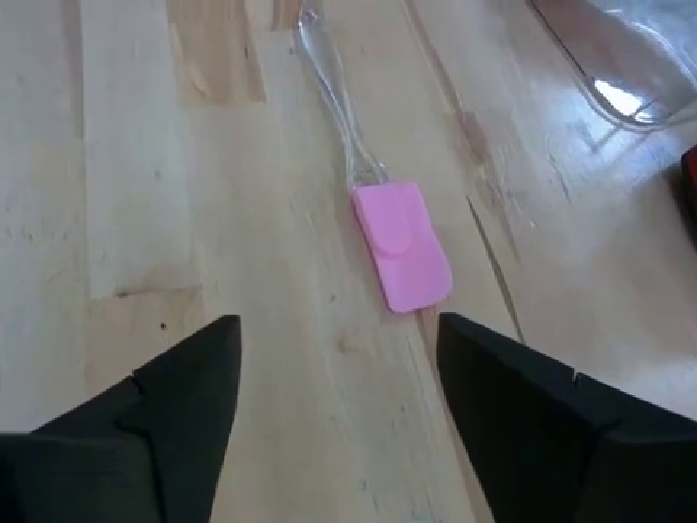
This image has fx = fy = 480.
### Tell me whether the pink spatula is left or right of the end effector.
Right.

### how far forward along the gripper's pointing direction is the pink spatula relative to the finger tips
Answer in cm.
10 cm.

